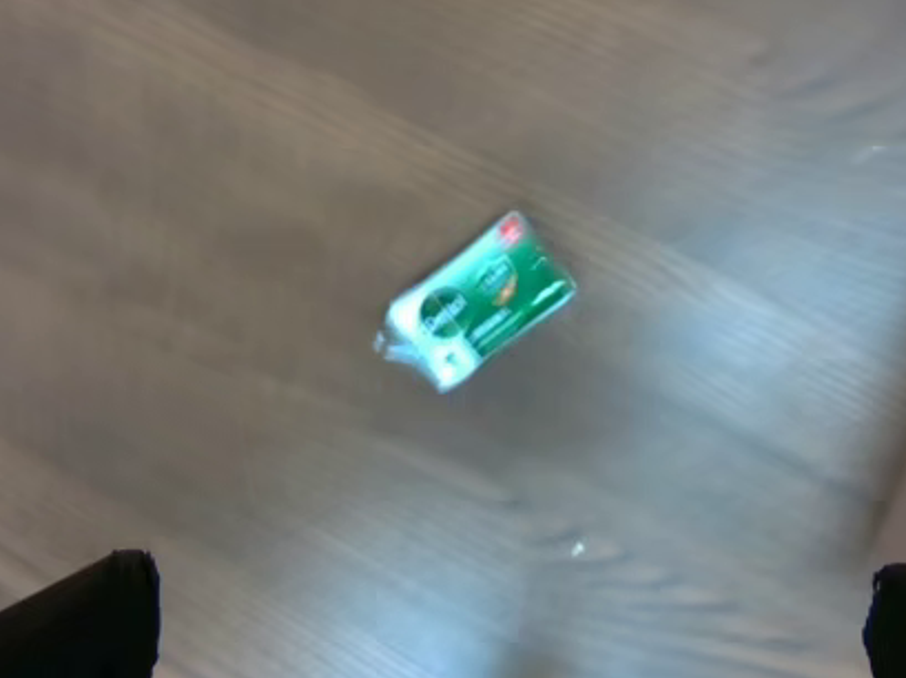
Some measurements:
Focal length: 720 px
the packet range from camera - 38.0 centimetres.
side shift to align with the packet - Left: 2.6 centimetres.
